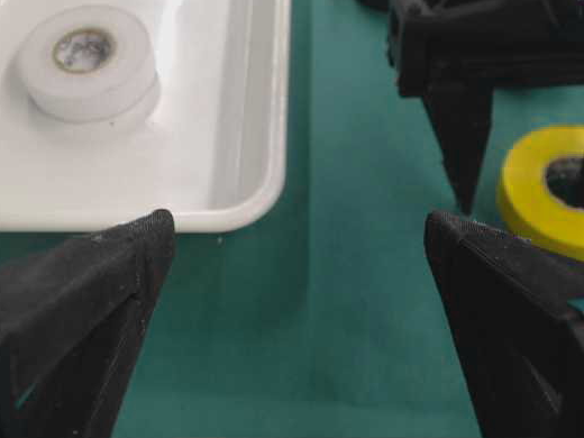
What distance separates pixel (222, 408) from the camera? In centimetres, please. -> 32.3 cm
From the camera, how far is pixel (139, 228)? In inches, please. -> 5.7 in
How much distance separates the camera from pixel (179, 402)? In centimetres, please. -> 32.4 cm
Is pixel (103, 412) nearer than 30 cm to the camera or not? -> yes
